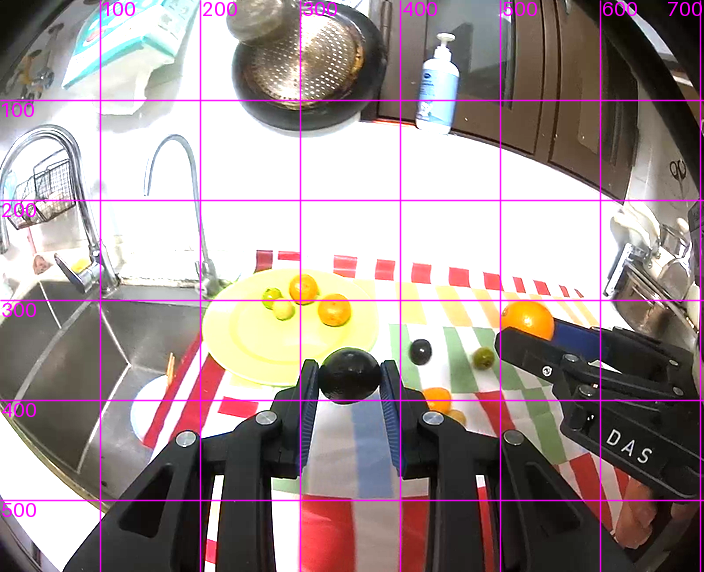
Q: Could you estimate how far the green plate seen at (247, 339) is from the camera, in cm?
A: 30.4
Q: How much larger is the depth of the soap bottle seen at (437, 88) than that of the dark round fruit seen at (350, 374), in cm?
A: 19.9
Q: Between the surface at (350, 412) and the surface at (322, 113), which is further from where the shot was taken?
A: surface at (322, 113)
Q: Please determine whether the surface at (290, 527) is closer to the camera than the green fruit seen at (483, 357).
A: yes
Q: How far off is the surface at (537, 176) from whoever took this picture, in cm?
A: 37.0
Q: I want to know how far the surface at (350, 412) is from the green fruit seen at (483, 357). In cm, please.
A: 16.7
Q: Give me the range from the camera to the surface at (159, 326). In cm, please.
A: 33.7
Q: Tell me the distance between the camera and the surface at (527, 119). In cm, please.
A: 36.0
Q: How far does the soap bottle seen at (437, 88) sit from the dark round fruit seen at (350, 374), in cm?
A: 42.9
